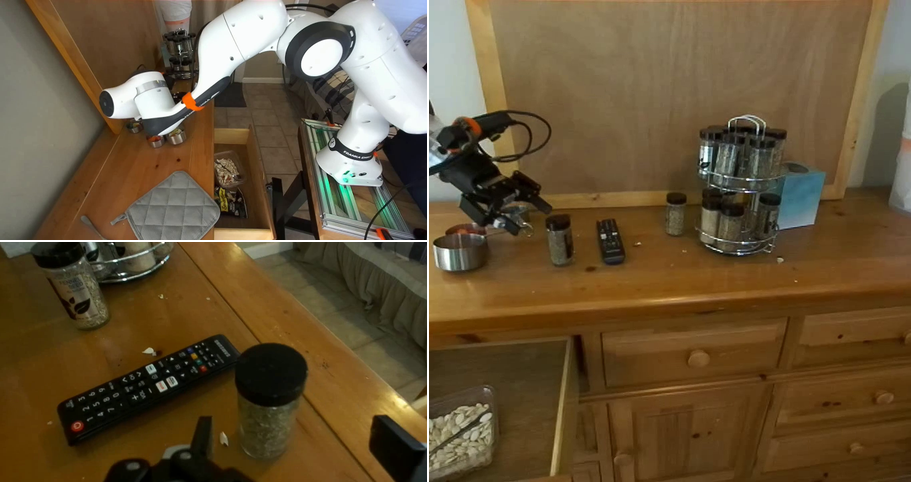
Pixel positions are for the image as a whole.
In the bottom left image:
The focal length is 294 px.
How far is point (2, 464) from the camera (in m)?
0.24
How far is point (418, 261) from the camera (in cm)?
134.1
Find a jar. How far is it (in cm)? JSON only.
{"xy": [266, 421], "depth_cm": 18.7}
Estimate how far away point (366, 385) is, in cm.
28.1
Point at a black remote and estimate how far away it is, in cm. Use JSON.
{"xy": [149, 388], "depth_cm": 25.3}
